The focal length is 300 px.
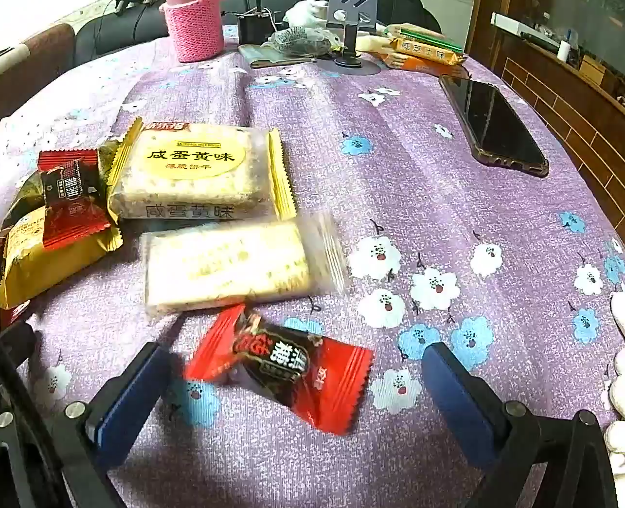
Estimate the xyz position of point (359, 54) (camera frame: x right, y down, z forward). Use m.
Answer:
(0.066, -0.268, 0.337)

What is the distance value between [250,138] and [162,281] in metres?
0.098

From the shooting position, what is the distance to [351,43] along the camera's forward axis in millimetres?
310

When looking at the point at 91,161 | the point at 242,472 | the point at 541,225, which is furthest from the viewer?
the point at 541,225

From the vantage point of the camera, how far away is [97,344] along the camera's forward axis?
10.6 centimetres

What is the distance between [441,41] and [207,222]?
0.359 m

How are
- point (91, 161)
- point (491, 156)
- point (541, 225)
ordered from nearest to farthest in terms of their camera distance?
point (91, 161) → point (541, 225) → point (491, 156)

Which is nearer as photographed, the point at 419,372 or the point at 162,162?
the point at 419,372

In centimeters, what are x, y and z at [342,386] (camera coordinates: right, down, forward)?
(1.1, 4.8, 10.1)

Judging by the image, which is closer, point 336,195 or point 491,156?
point 336,195

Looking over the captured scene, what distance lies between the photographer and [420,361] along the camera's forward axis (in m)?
0.111

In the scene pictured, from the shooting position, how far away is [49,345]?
10.1cm

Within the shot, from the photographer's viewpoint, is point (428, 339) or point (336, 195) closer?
point (428, 339)

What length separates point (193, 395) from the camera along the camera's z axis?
99 millimetres

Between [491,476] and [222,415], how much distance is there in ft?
0.298

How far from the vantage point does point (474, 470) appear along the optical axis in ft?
0.264

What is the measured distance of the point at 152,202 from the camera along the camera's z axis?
0.129 metres

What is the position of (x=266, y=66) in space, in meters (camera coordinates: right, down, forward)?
(-0.052, -0.223, 0.305)

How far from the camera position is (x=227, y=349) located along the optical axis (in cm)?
10.1

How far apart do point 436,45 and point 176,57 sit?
0.359 m

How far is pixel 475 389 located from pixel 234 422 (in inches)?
3.27

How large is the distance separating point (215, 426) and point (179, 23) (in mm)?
439

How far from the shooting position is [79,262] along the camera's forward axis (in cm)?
12.2
